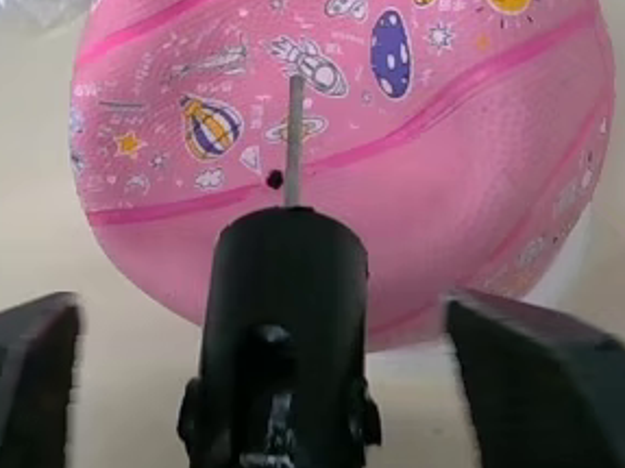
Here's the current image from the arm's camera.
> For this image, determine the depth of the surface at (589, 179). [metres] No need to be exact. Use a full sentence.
The estimated depth of the surface at (589, 179) from the camera is 0.24 m.
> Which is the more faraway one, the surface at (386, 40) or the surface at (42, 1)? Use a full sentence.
Of the surface at (386, 40) and the surface at (42, 1), the one with the larger depth is the surface at (42, 1).
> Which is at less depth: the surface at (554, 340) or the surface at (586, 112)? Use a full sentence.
Looking at the surface at (554, 340) and the surface at (586, 112), what sits nearer the lens is the surface at (554, 340).
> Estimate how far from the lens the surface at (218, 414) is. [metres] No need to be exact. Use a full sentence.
The distance from the camera to the surface at (218, 414) comes out to 0.09 m.
